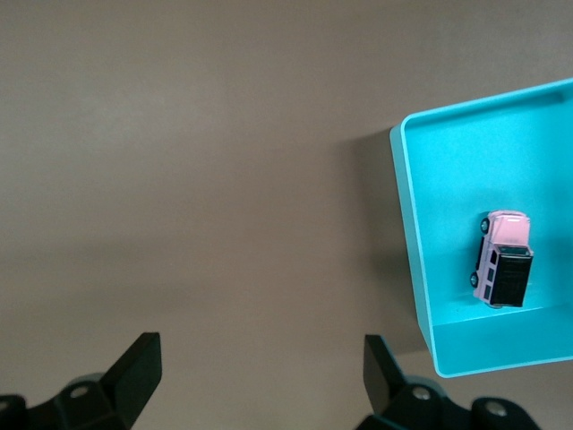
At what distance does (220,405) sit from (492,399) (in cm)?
57.2

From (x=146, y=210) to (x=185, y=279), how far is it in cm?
12.2

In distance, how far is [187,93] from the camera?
18.93 inches

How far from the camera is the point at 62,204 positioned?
1.716ft

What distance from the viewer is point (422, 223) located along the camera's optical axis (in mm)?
497

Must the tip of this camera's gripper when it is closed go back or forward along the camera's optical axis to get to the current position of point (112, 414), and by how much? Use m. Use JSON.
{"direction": "back", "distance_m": 0.072}

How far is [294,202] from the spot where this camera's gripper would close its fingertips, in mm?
349

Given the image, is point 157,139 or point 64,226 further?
point 64,226

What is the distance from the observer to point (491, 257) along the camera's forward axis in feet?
1.487

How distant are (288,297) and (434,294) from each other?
0.720 feet

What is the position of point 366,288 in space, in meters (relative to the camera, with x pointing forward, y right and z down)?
(0.523, 0.118, 0.108)

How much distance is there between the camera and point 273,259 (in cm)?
52.2

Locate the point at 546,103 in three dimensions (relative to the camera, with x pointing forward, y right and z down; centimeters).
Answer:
(45.3, 34.1, -14.9)

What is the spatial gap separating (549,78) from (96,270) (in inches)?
27.73

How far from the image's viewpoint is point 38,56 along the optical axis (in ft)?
1.580

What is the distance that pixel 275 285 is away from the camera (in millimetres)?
530

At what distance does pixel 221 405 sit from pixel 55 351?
0.292 meters

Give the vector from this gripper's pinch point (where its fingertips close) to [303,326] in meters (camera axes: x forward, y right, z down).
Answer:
(0.377, 0.035, 0.112)

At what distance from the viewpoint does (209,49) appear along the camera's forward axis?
0.468m

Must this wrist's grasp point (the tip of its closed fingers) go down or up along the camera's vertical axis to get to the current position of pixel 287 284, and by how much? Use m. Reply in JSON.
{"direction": "down", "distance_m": 0.044}

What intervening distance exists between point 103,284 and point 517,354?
1.954 feet

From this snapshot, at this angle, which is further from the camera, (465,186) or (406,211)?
(465,186)

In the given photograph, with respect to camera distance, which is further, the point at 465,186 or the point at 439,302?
the point at 439,302

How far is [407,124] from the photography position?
0.461 metres

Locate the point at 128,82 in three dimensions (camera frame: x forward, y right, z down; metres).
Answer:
(0.482, -0.224, -0.187)
